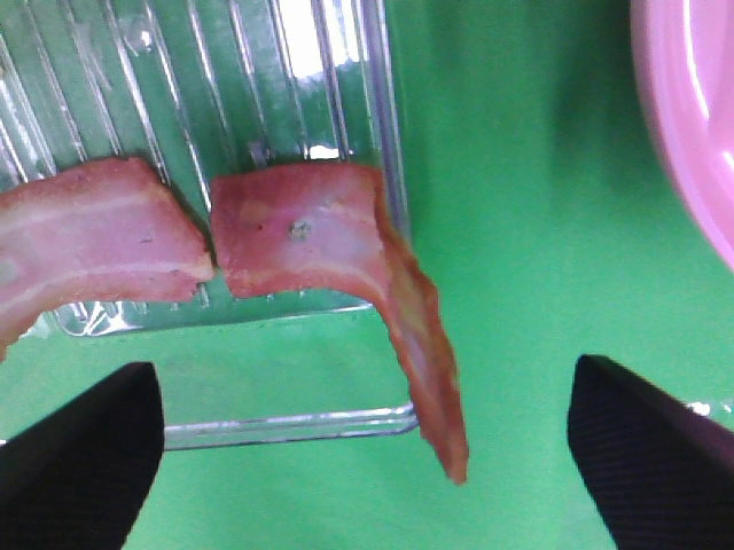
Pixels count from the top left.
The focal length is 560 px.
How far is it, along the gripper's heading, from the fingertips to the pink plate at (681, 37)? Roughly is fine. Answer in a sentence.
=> In the gripper's forward direction, the gap from the tips to the pink plate measures 0.04 m.
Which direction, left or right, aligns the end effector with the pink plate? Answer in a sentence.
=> To bring the tool in line with the pink plate, nudge it right.
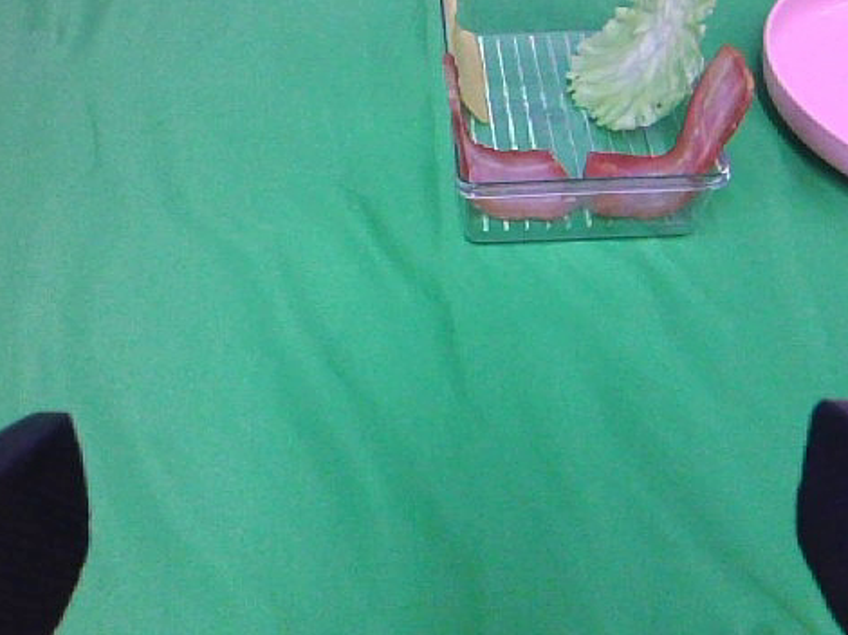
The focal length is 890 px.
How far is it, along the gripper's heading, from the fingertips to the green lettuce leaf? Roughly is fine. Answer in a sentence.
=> In the gripper's forward direction, the gap from the tips to the green lettuce leaf measures 0.40 m.
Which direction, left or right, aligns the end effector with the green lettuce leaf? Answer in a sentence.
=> To bring the tool in line with the green lettuce leaf, nudge it right.
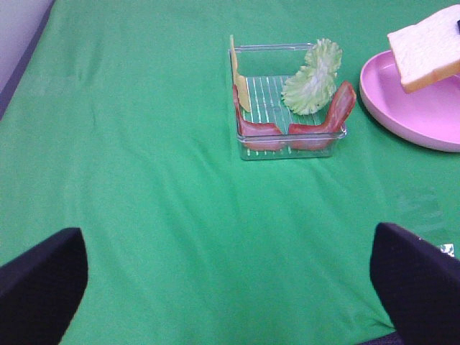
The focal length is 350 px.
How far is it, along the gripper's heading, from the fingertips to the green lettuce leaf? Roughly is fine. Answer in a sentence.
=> In the gripper's forward direction, the gap from the tips to the green lettuce leaf measures 0.40 m.
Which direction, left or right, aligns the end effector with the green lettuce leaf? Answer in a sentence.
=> To bring the tool in line with the green lettuce leaf, nudge it right.
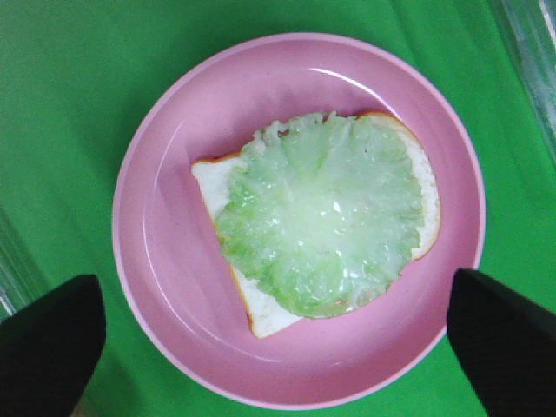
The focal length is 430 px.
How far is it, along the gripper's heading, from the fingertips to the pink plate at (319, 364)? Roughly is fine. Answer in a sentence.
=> In the gripper's forward direction, the gap from the tips to the pink plate measures 0.11 m.
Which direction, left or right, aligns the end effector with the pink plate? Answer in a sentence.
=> To bring the tool in line with the pink plate, nudge it right.
